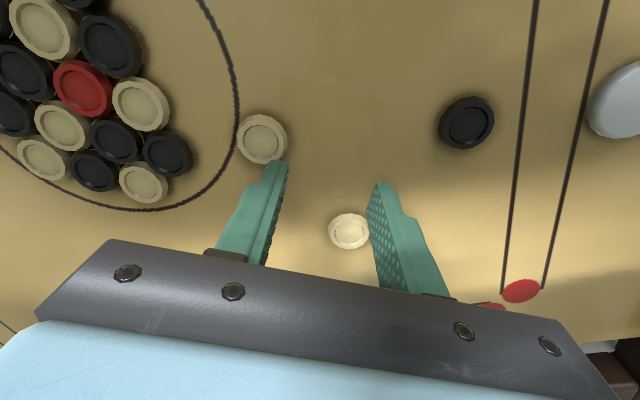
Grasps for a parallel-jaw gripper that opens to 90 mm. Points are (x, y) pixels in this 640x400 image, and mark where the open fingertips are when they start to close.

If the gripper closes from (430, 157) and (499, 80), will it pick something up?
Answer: Yes

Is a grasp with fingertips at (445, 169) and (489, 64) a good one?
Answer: Yes

